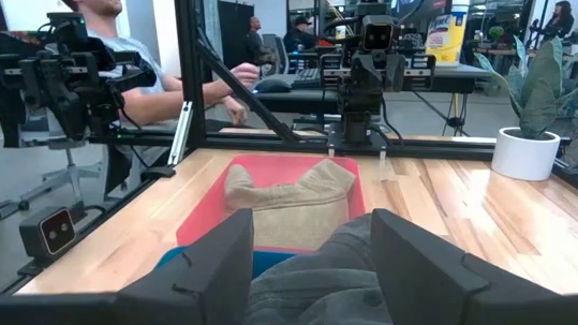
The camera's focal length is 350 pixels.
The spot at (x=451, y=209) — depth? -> 0.523 m
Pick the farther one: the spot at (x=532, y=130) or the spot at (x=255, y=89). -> the spot at (x=255, y=89)
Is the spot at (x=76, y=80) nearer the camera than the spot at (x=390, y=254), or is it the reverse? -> the spot at (x=390, y=254)
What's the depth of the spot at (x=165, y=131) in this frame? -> 0.868 m
